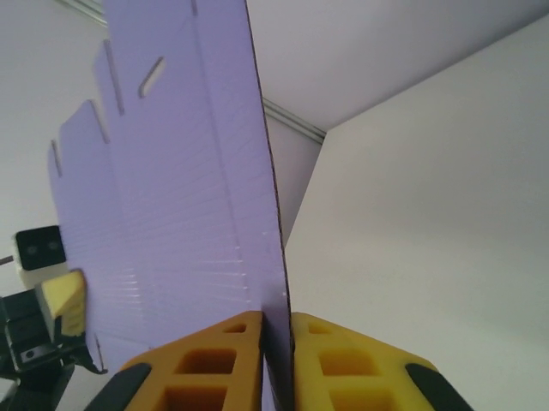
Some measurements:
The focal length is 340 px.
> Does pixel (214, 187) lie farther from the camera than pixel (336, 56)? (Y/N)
N.
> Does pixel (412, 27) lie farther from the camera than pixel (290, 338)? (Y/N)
Y.
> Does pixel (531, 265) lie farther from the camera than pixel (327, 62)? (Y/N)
N.
